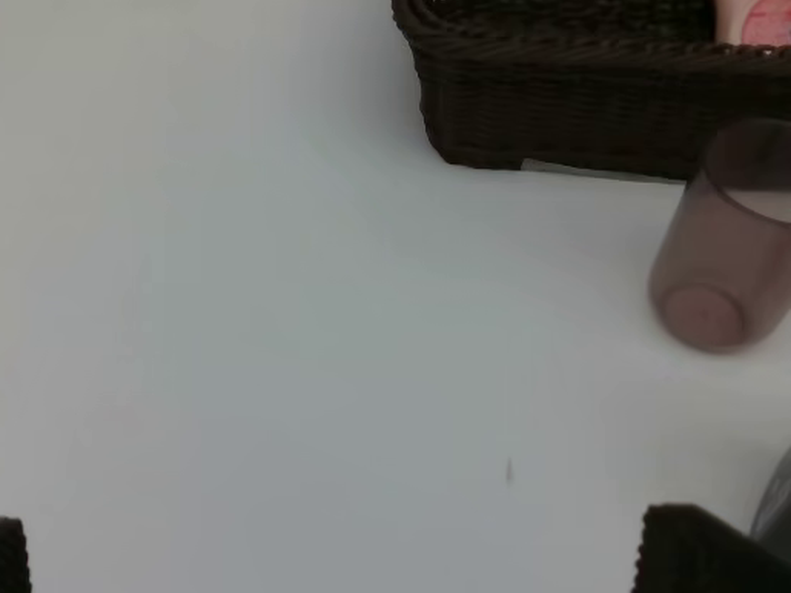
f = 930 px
Question: how do i move the hand so it points straight at the dark basket at x=576, y=62, left/right and up/down
Report lengths in cm.
Answer: 12.8 right; 1.0 up

Question: what's the forward distance to the dark basket at x=576, y=62 from the fingertips along the tool axis
Report lengths in cm. Just the number.
Answer: 35.7

Question: What is the forward (approach-axis) distance from the jaw tips to the cup at x=724, y=254? Report lengths in cm. Just the number.
Answer: 28.3

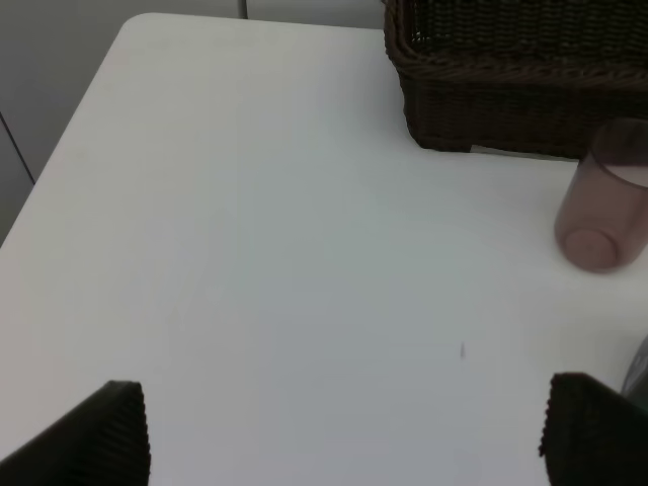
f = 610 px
Question: what's the forward distance to the cup from the fingertips along the tool axis
Report lengths in cm. Just the number.
Answer: 28.5

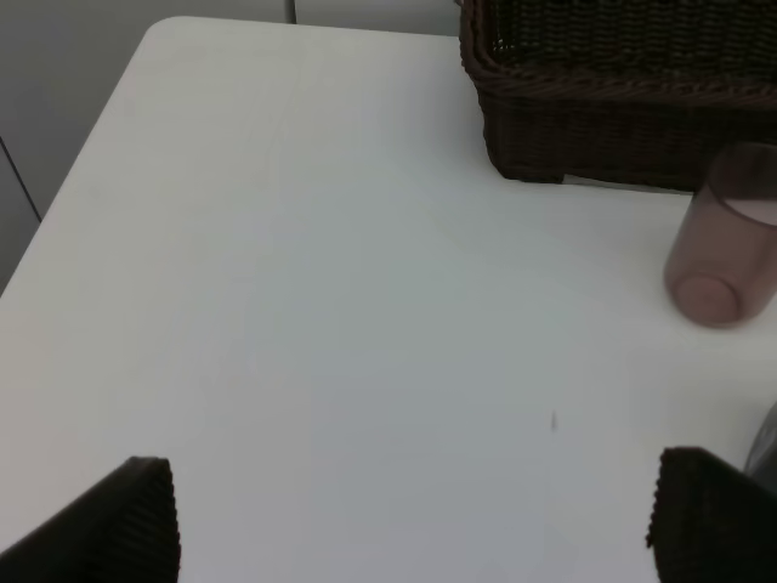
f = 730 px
Question: what's the forward distance to the pink cup at x=725, y=243 from the fingertips along the tool axis
Report lengths in cm. Just the number.
Answer: 28.1

